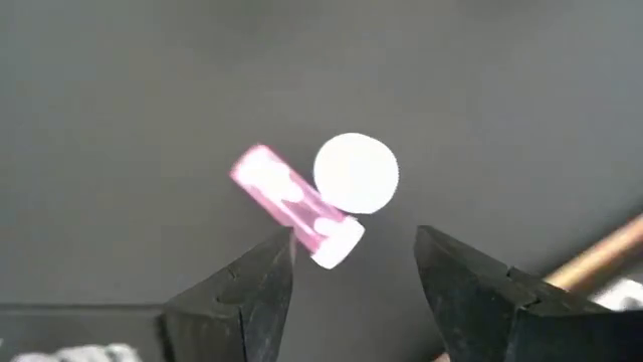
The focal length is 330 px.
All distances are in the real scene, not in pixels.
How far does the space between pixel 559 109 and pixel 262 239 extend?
18.8 centimetres

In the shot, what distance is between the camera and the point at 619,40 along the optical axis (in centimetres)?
19.4

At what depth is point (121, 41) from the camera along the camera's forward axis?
170 millimetres

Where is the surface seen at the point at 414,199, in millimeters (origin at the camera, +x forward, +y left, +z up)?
(181, -51, -10)

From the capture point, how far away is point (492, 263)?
0.075 meters

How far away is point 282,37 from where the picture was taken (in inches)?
6.97

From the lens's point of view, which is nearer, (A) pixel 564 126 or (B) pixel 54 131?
(B) pixel 54 131

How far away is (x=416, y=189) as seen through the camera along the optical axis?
181mm

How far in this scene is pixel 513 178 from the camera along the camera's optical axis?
186mm

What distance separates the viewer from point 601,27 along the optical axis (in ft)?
0.632

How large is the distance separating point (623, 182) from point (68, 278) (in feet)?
1.036

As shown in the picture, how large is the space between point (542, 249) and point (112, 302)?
23.8 cm

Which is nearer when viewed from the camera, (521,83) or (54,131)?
(54,131)

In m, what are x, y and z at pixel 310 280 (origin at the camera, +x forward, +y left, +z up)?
(0.176, 0.006, -0.053)

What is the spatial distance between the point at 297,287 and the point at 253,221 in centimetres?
4.3

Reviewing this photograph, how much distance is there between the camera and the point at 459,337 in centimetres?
7.8

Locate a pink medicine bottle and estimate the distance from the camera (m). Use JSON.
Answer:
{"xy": [289, 202], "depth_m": 0.152}

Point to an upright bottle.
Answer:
[356,173]
